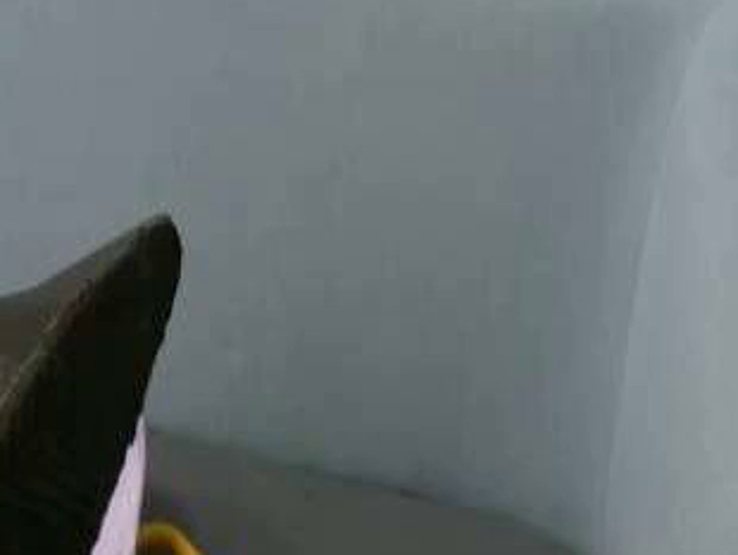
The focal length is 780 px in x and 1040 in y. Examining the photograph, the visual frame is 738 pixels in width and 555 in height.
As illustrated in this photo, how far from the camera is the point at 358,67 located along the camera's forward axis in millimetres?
609

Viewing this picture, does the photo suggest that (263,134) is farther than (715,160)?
Yes

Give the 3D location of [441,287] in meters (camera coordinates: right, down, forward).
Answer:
(0.062, 0.006, 0.646)

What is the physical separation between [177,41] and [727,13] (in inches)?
16.85

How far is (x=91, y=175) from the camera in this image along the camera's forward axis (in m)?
0.70

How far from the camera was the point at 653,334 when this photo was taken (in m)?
0.52

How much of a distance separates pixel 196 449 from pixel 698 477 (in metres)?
0.46

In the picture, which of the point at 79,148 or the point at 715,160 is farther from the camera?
the point at 79,148

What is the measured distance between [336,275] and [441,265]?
0.09 metres

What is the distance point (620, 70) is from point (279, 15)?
0.27m

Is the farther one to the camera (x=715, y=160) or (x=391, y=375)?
(x=391, y=375)

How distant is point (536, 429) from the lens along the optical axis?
26.12 inches

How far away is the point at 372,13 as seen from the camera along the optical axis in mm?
594

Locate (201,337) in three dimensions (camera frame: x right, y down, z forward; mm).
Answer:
(-152, 40, 723)

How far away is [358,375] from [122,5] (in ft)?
1.00

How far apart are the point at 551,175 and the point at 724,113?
144 mm

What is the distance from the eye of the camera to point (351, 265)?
0.66 meters

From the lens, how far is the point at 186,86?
65.4 centimetres

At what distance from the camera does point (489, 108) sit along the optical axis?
0.59 metres

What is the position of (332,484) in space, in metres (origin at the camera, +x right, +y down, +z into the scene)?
(-0.031, 0.135, 0.682)

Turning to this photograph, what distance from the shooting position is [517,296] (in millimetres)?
630
